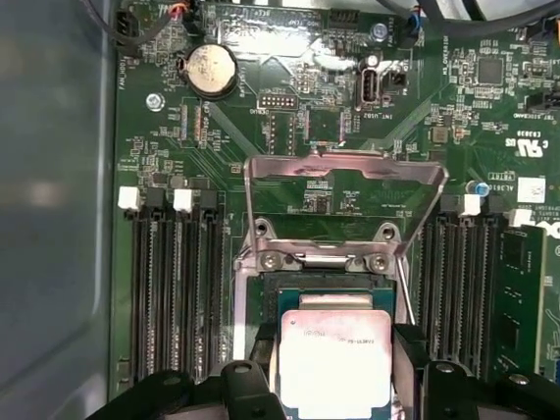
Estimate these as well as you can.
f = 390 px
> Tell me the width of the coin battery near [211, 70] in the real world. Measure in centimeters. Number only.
2.2
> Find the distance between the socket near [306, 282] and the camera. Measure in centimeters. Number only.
15.8
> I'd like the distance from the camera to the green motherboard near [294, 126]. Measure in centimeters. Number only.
17.0
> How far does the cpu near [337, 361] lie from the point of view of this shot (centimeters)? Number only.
14.8
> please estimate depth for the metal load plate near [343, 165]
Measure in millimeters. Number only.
172
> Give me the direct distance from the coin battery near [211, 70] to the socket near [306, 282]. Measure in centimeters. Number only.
9.6
